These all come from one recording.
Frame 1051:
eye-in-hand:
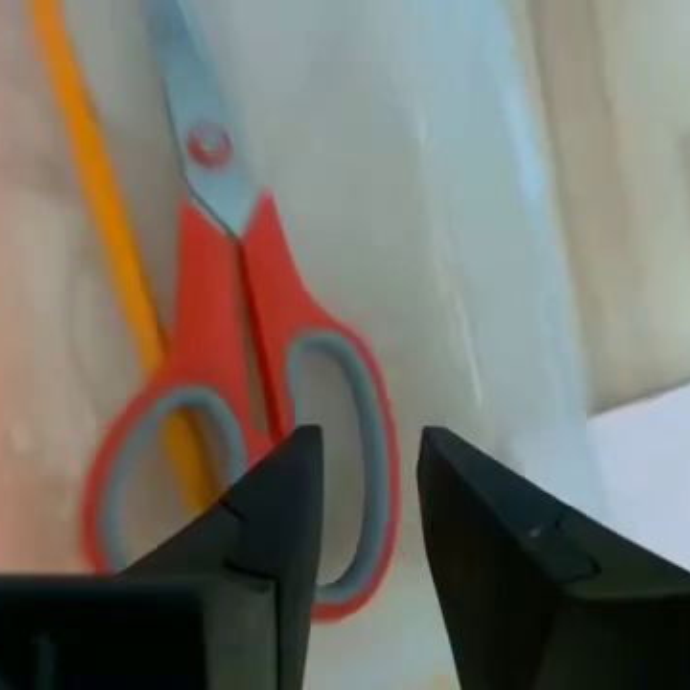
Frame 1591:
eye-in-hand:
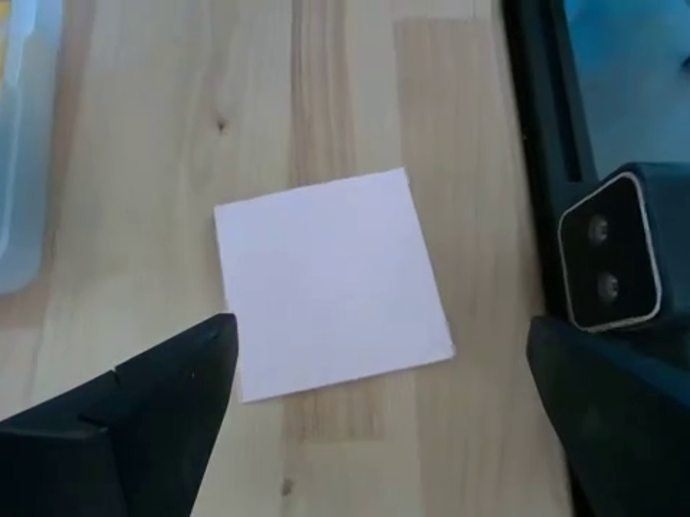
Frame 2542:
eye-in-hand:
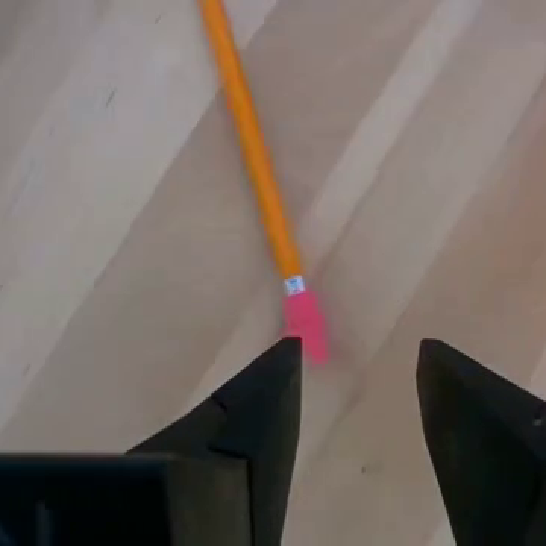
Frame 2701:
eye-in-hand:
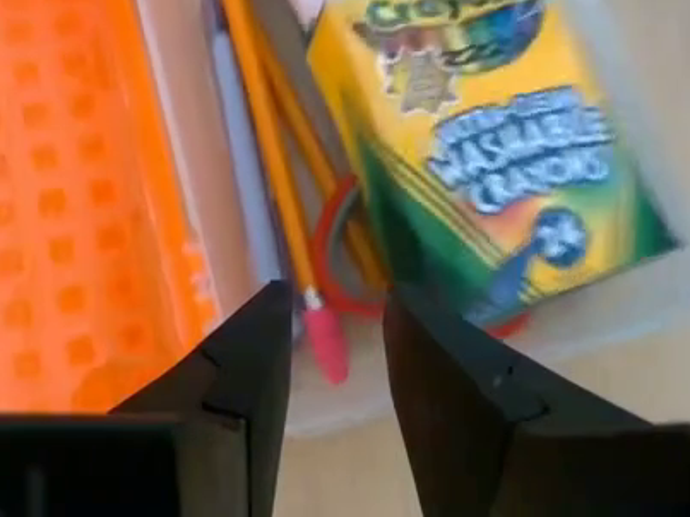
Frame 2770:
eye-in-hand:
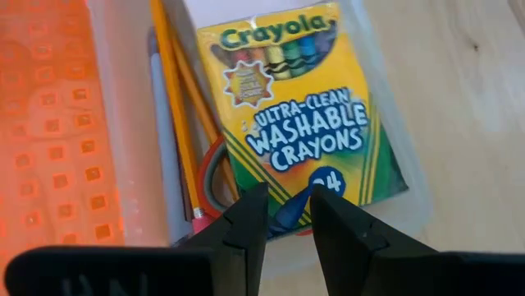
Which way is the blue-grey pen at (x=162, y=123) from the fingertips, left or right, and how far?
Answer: left by 3 in
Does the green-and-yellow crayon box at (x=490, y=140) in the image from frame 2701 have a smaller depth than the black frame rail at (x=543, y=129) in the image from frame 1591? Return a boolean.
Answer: true
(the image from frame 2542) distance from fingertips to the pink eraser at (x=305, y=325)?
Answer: 2 in
